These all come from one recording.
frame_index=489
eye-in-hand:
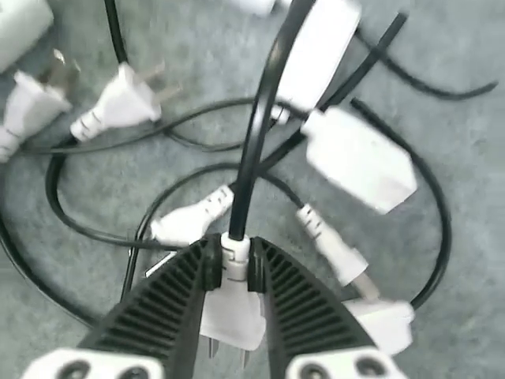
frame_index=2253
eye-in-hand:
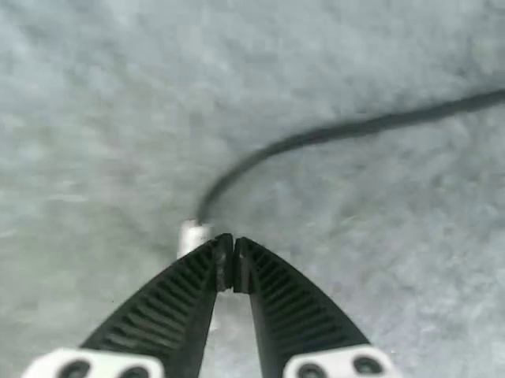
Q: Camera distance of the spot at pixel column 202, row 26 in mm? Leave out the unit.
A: 98
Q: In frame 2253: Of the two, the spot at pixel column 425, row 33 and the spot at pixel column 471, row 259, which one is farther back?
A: spot at pixel column 471, row 259
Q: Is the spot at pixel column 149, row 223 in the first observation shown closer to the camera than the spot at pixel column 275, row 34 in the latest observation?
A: Nope.
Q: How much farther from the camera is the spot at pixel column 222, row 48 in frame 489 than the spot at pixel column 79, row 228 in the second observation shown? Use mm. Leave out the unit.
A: 36
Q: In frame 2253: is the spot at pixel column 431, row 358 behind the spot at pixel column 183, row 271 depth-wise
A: Yep.
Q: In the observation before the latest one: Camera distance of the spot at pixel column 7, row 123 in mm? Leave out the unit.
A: 148
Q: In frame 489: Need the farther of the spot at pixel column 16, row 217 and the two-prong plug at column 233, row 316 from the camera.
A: spot at pixel column 16, row 217
